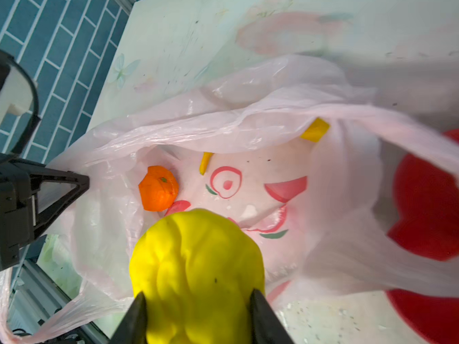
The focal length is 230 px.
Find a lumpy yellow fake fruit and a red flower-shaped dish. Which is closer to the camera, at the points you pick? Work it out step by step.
Lumpy yellow fake fruit: at (196, 264), depth ≈ 8.4 cm
Red flower-shaped dish: at (445, 319), depth ≈ 17.1 cm
Depths: 8.4 < 17.1
Closer to the camera: lumpy yellow fake fruit
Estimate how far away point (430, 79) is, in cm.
24.9
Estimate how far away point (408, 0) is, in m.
0.283
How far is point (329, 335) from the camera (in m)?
0.233
